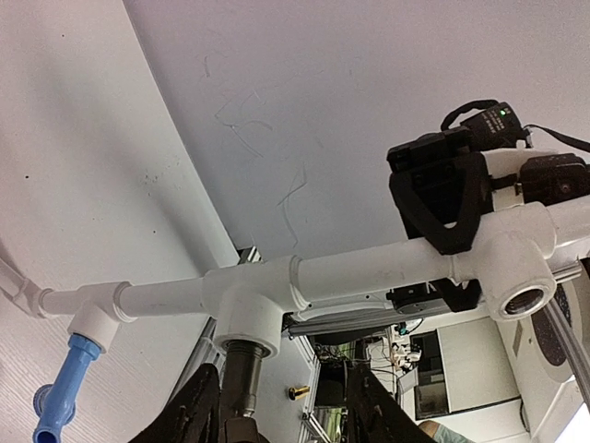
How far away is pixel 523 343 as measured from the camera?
11.524 ft

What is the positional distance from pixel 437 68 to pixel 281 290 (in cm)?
54.5

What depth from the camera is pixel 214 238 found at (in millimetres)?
686

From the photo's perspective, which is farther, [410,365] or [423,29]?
[410,365]

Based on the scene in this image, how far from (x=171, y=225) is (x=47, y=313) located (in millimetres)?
315

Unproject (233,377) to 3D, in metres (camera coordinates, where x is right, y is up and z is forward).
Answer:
(-0.027, -0.080, 0.141)

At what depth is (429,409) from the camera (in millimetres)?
4137

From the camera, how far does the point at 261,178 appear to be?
0.691m

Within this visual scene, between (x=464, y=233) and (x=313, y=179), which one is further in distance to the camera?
(x=313, y=179)

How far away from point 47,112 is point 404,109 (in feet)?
2.012

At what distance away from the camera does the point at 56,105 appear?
0.353 m

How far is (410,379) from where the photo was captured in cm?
242.1

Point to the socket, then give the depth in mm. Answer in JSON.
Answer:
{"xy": [242, 373], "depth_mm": 143}

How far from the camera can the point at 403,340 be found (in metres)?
2.888

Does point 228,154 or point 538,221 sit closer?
point 538,221

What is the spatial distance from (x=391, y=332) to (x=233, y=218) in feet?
9.089

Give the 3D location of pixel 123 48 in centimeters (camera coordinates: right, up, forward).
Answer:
(-32.3, 33.2, 50.3)

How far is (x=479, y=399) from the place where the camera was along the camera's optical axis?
12.498 ft
